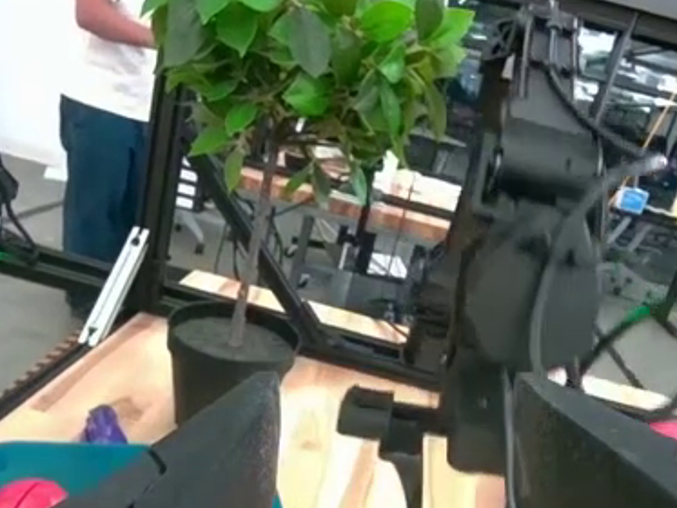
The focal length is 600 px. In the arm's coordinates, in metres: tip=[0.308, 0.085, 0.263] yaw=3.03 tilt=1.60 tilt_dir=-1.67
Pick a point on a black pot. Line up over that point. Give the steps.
Black pot: pixel (233, 365)
Going straight down, the gripper lands: below the image
Offset right in the image ≈ -0.071 m
Offset up in the image ≈ 0.342 m
Image right, in the arm's axes = (cos(yaw), sin(yaw)) = (cos(3.03), sin(3.03)) = (-0.994, 0.111)
Image up, in the arm's axes = (-sin(yaw), cos(yaw)) = (-0.111, -0.994)
Move = offset right · image right + offset up · image up = -0.071 · (-0.994, 0.111) + 0.342 · (-0.111, -0.994) = (0.033, -0.348) m
Target = tip + move = (0.308, 0.085) + (0.033, -0.348) = (0.341, -0.263) m
Distance to move = √(0.033² + (-0.348)²) = 0.350 m
Lined up before moving (within 0.02 m)? 0.350 ≥ 0.02, so no
